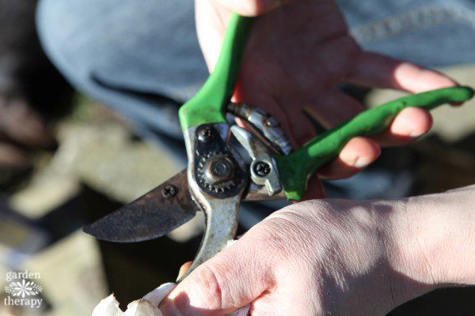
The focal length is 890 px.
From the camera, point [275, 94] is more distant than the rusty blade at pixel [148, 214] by 7.2 cm.
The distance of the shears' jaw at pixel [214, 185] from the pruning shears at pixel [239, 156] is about 2.4 cm.
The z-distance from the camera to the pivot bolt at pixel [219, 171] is 43.7 cm.
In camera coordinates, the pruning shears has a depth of 44.9 cm.
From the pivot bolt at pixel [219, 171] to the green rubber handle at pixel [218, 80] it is 5.2 cm.
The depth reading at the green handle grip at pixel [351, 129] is 46.5 cm.
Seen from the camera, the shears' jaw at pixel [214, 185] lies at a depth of 43.4 cm.
